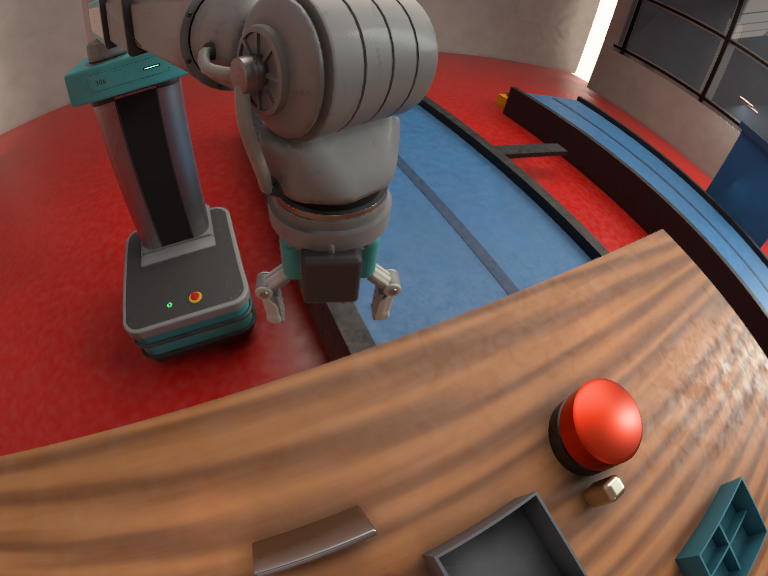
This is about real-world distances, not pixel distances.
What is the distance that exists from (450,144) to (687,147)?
545.2 cm

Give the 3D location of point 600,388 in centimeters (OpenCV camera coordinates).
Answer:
(25.6, 11.9, 35.9)

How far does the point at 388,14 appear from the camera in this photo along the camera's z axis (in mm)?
108

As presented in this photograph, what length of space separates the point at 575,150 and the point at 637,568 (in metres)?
3.214

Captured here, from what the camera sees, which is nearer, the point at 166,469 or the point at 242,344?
the point at 166,469

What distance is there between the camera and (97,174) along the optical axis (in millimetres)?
1946

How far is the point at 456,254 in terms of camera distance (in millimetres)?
1414

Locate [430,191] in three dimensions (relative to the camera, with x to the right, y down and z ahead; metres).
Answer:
(0.224, -0.465, 1.672)

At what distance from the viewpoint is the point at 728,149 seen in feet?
11.518

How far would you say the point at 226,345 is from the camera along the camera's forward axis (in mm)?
1307

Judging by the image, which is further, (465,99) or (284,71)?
(465,99)

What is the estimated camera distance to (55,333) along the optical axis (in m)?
1.168

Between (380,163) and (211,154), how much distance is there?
2492 millimetres

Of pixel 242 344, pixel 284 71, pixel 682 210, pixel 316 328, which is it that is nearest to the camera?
pixel 284 71

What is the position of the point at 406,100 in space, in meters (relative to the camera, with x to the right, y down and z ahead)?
(0.010, -0.082, 0.141)

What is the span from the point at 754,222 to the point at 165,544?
462.0cm

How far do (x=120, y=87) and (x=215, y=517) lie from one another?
0.870 m

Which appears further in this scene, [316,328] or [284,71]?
[316,328]

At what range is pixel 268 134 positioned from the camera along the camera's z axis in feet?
0.484

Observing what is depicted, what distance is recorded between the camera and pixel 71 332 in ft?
3.914

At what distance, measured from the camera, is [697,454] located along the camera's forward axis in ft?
1.182

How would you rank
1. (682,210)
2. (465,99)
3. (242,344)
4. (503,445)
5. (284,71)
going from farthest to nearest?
(465,99) → (682,210) → (242,344) → (503,445) → (284,71)

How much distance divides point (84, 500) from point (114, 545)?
0.064m
